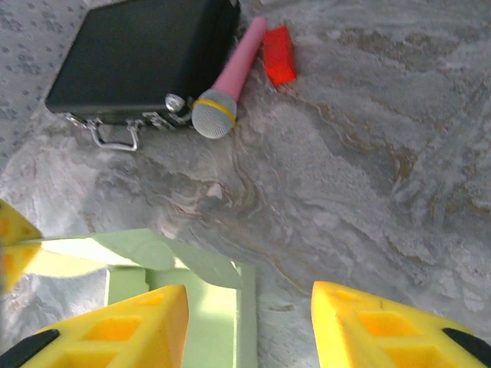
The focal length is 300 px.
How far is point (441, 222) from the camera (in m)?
0.244
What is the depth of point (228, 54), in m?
0.424
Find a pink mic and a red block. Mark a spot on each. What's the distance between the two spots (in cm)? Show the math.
Pink mic: pixel (230, 77), depth ~ 36.2 cm
Red block: pixel (278, 54), depth ~ 34.4 cm
Difference across the image ~ 5.9 cm
Depth difference = 36.2 - 34.4 = 1.8 cm
Straight-line distance = sqrt(difference across the image**2 + depth difference**2) = sqrt(5.9**2 + 1.8**2) = 6.2 cm
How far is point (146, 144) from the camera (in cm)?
43.7
